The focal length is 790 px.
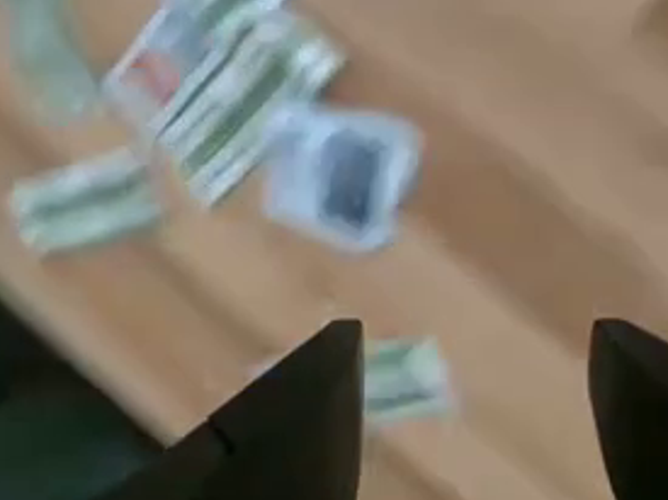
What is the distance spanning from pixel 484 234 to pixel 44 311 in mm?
234

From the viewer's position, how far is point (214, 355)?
350 millimetres

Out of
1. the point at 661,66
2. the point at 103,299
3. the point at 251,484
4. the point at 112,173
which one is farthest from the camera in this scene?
the point at 103,299

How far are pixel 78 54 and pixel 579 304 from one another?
0.705 ft

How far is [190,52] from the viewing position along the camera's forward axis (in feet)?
0.959

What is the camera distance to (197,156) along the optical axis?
310 mm

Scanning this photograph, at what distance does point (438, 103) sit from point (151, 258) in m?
0.153

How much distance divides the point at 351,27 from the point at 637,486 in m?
0.200

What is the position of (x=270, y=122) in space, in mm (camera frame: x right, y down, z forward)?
(-22, -46, 287)

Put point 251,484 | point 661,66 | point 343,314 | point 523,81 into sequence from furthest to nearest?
point 343,314 → point 523,81 → point 661,66 → point 251,484

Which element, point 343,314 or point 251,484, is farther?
point 343,314

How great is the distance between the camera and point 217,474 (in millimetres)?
66

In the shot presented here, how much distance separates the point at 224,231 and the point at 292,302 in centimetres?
3.9

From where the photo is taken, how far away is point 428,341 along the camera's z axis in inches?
11.49

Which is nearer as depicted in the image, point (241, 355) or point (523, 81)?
point (523, 81)

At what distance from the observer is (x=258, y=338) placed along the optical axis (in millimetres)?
334

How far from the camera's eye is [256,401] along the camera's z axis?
81 millimetres

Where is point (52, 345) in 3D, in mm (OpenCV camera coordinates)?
(-137, 46, 404)

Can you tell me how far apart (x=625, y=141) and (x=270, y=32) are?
0.125m

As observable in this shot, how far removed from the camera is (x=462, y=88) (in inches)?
9.72

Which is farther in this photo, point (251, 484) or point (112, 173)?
point (112, 173)

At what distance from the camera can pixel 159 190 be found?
1.074ft

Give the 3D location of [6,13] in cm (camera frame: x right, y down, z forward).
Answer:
(-13.3, -9.7, 33.0)
